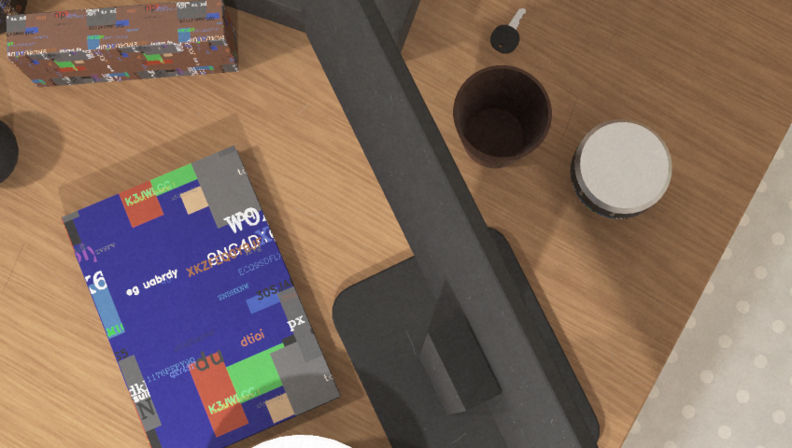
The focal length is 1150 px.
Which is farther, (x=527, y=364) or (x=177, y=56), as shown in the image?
(x=177, y=56)

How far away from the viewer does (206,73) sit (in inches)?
41.37

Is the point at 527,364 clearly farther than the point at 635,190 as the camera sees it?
No

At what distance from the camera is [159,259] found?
1.00 metres

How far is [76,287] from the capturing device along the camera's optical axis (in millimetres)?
1020

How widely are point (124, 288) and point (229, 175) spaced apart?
0.13 metres

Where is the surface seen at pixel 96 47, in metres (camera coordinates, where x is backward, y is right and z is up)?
(-0.966, -0.251, 0.148)

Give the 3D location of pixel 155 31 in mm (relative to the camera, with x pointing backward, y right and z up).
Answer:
(-969, -202, 162)

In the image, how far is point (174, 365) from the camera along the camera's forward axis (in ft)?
3.24

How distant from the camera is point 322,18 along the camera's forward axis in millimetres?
749

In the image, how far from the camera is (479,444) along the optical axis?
98.6cm

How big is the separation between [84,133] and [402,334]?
341 millimetres

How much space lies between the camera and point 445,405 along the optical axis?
949 millimetres

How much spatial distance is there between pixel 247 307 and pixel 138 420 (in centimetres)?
13.6

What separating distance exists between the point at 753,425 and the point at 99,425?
3.342 ft

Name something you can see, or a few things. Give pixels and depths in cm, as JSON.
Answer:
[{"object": "cup", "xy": [502, 115], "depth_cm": 104.3}, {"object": "key", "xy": [507, 35], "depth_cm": 105.7}]

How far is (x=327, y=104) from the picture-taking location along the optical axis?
104.9 cm

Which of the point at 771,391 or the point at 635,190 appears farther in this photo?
the point at 771,391
